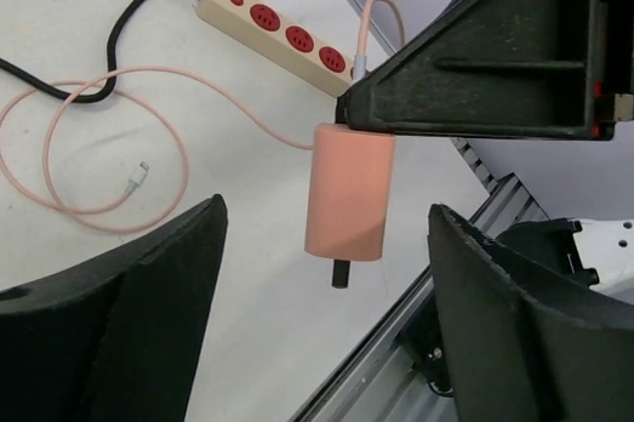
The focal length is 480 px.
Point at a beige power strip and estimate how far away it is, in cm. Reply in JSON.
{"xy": [227, 6], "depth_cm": 49.4}
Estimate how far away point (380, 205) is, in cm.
15.5
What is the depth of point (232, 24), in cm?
50.5
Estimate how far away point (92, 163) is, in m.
0.357
